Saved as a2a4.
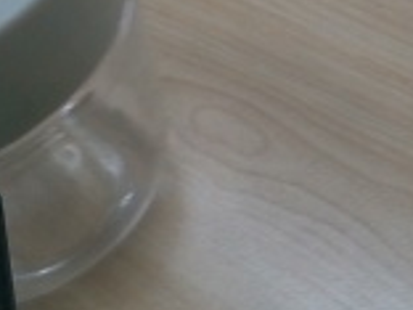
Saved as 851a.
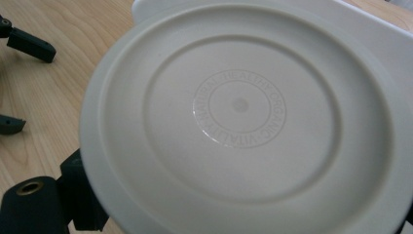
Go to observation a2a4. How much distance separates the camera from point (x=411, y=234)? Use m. 0.148
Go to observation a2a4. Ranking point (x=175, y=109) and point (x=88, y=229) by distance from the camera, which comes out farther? point (x=175, y=109)
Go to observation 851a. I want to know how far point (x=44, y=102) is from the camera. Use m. 0.219
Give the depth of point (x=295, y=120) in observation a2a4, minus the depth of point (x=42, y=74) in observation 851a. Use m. -0.069
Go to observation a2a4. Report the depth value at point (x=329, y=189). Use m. 0.158
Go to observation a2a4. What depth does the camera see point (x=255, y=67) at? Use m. 0.183
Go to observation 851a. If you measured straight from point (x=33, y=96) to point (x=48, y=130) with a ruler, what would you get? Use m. 0.052
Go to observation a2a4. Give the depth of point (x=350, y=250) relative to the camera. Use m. 0.147
